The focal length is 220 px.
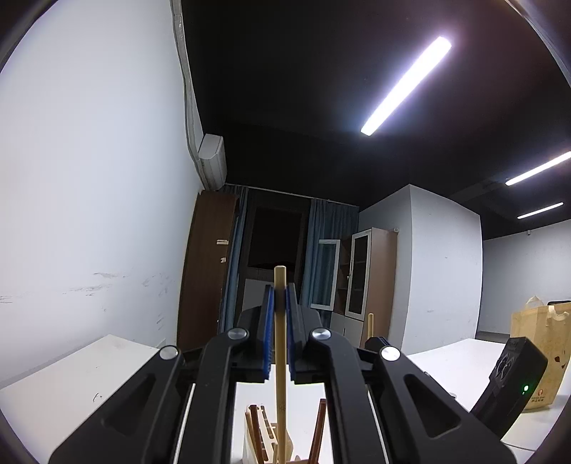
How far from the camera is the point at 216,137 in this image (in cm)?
196.5

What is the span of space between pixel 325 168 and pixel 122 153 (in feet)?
7.677

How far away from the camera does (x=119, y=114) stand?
2.007 ft

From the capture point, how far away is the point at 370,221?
3037 millimetres

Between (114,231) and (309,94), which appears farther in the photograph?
(309,94)

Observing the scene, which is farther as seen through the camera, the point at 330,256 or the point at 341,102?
the point at 330,256

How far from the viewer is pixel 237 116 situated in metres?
1.889

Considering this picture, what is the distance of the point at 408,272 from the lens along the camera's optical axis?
6.769 ft

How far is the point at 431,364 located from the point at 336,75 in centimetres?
200.4

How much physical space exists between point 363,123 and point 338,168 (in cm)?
99.8

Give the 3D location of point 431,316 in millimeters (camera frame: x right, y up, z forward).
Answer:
(1710, -873, 1975)

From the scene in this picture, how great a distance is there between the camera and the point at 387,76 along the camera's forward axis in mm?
1201

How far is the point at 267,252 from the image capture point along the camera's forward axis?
338.6 centimetres

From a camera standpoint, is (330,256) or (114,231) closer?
(114,231)

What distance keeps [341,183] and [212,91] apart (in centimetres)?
205.3

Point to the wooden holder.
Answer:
(261, 439)

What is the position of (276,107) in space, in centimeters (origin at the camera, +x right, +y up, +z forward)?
(-5.5, 122.7, 176.7)

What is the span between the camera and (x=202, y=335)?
2041 mm
